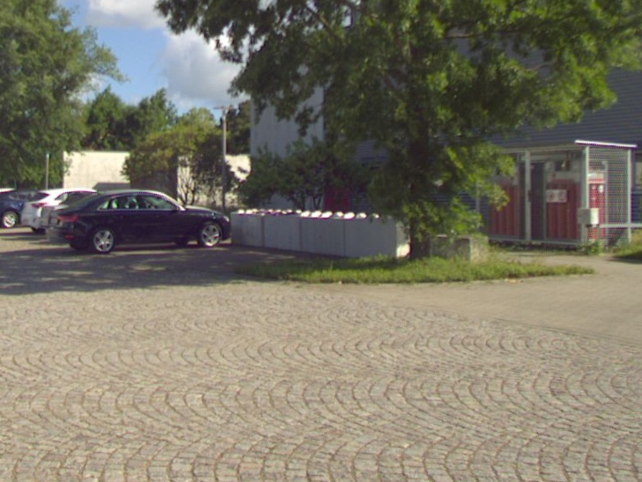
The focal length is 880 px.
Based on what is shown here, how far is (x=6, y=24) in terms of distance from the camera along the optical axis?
3631 centimetres

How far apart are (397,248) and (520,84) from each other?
178 inches

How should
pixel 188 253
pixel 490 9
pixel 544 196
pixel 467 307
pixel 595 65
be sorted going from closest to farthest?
1. pixel 467 307
2. pixel 490 9
3. pixel 595 65
4. pixel 188 253
5. pixel 544 196

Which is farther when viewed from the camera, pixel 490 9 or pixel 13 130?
pixel 13 130

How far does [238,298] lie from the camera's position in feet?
38.1

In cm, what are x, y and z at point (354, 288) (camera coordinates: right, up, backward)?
(42, -65, -1294)

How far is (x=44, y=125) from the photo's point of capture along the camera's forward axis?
3934cm

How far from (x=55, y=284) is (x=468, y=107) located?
6.99 m

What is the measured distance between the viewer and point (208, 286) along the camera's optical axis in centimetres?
1295

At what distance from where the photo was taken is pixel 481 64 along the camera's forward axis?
14.3 metres

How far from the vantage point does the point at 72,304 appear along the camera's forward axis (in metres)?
10.7

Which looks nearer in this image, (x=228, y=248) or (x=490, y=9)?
(x=490, y=9)

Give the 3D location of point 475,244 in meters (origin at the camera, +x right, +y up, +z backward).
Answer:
(2.71, -0.04, -17.16)

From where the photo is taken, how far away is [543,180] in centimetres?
2052

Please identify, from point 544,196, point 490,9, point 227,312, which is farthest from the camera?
point 544,196

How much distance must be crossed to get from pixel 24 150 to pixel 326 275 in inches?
1180

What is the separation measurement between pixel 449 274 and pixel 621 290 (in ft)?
7.69

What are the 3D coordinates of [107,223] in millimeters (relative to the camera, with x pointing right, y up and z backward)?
(-5016, 369, -20168)

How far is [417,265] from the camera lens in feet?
49.0

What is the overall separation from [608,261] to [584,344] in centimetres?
895

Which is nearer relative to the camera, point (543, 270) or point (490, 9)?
point (490, 9)

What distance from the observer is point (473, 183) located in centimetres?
1516

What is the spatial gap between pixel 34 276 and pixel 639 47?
12.0 metres
